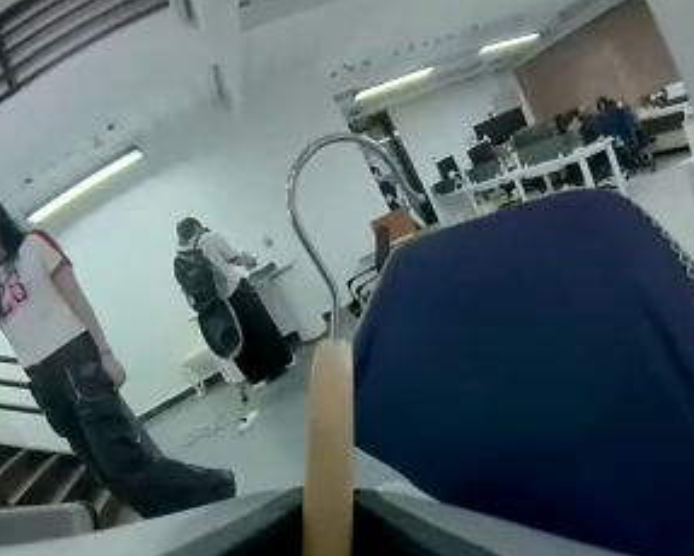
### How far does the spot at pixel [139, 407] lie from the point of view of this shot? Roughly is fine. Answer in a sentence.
That's 3.4 metres.

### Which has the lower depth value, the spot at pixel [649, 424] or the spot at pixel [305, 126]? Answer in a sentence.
Pretty sure it's the spot at pixel [649, 424].

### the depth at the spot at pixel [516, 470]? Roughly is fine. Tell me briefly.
Around 0.3 metres.

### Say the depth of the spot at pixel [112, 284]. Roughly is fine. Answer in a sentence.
It's 3.3 metres away.

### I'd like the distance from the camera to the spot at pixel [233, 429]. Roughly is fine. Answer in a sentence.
I'd say 2.4 metres.

